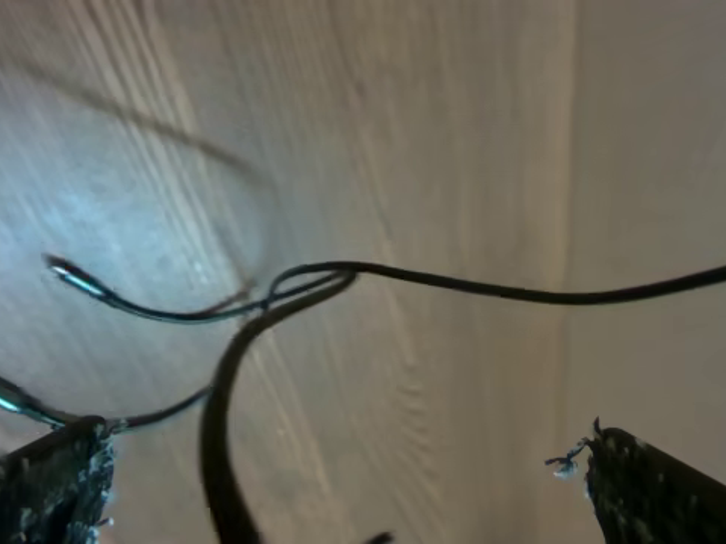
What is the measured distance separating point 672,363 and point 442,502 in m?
0.32

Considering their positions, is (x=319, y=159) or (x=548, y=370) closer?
(x=319, y=159)

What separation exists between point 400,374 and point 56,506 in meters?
0.41

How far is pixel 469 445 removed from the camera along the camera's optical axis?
0.61 meters

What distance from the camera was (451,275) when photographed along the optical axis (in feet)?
1.55

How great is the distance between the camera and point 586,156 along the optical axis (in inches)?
20.60

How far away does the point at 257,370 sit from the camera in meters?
0.37

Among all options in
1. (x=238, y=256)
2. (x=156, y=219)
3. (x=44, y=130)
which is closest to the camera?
(x=44, y=130)

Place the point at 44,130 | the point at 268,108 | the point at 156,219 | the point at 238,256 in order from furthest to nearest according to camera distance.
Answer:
the point at 238,256
the point at 268,108
the point at 156,219
the point at 44,130

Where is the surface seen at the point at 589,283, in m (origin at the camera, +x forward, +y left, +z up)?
(0.602, -0.276, -0.014)

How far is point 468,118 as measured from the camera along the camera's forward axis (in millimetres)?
415

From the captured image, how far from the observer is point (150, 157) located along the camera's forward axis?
0.27m

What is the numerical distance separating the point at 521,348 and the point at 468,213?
0.23 metres

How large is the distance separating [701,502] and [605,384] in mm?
671

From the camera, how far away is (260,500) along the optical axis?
41.6 centimetres

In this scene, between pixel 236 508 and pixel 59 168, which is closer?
pixel 59 168

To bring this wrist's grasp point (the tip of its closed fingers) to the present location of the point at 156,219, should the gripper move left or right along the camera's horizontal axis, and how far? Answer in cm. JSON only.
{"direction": "left", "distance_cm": 11.8}

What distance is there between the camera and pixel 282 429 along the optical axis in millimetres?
404

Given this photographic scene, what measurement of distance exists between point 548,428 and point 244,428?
21.02 inches

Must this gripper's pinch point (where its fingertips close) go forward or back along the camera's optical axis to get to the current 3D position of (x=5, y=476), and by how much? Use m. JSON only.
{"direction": "back", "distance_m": 0.028}

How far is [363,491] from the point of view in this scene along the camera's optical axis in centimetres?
50.4

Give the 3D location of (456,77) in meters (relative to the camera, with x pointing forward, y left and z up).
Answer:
(0.391, -0.074, 0.155)

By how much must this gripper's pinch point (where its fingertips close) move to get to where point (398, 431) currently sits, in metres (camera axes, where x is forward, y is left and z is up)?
(0.410, -0.038, -0.130)

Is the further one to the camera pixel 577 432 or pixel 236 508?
pixel 577 432

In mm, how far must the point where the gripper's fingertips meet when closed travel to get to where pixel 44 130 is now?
233

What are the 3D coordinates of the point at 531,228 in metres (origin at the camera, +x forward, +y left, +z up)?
(0.530, -0.181, 0.046)

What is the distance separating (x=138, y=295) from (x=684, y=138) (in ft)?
1.54
